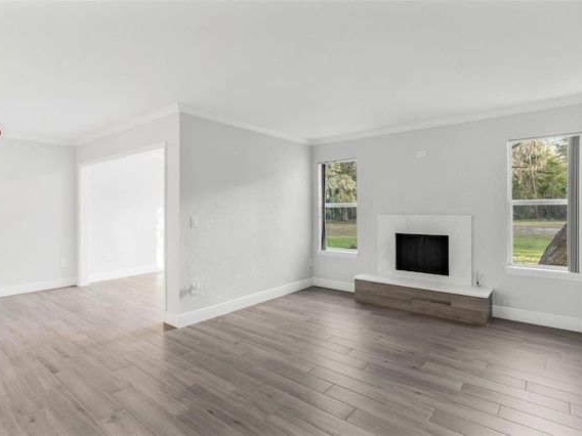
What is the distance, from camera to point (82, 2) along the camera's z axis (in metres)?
1.94

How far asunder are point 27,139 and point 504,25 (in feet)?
22.1

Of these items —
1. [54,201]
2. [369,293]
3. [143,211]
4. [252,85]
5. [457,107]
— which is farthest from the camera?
[143,211]

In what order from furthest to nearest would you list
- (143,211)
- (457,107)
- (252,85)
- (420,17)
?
(143,211), (457,107), (252,85), (420,17)

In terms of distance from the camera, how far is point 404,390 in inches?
95.7

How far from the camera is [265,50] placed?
253cm

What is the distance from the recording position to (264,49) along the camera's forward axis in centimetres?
251

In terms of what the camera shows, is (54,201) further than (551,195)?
Yes

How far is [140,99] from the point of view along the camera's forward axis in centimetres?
366

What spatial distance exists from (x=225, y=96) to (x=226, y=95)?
0.04 m

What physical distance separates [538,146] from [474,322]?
2.26 m

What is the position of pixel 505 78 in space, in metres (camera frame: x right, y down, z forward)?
(2.03, -1.32, 3.03)

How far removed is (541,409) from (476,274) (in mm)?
2226

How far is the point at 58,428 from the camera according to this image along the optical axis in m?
2.08

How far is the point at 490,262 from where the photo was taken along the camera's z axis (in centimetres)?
410

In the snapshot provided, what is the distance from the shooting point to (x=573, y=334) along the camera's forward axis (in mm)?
3476

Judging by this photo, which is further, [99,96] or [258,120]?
[258,120]

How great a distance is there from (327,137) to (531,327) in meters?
3.91

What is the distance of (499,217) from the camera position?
4.02m

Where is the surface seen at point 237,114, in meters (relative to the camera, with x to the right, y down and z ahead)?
(-0.69, -1.33, 4.19)

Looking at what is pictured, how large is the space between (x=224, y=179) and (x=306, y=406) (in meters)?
2.98

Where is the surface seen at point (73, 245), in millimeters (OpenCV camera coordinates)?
(-3966, 495, 6050)

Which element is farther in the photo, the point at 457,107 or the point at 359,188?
the point at 359,188
